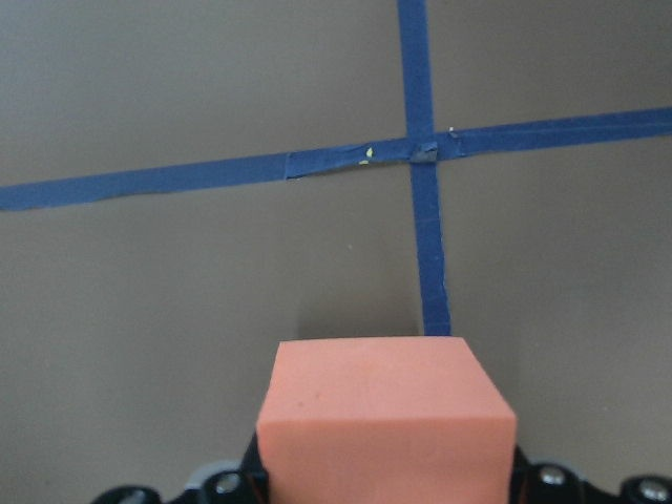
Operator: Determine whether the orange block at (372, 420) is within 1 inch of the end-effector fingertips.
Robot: No.
